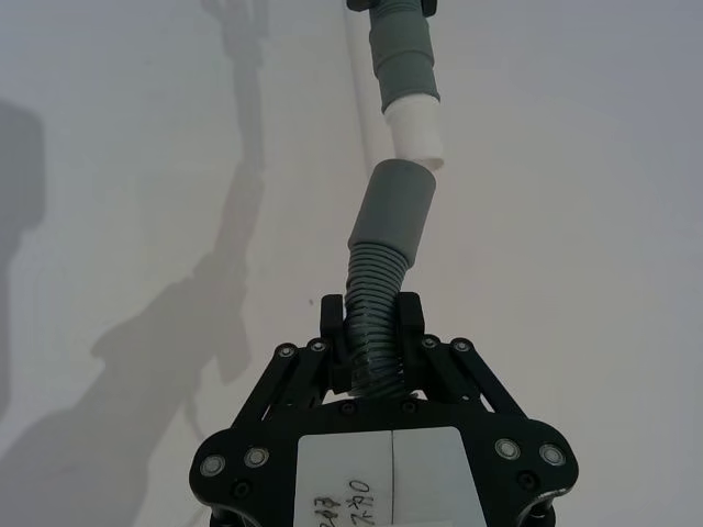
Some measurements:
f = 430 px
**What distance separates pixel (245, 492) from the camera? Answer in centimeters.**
About 9.6 centimeters from the camera.

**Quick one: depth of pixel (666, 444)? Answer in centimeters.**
It's 38.1 centimeters away.

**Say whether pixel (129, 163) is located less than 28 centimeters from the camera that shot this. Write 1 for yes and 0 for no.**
1

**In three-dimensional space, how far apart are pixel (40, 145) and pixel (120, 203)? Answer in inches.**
About 1.3 inches, straight-line.

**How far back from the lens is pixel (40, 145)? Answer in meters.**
Looks like 0.156 meters.

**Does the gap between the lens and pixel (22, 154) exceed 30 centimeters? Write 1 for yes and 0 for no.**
0

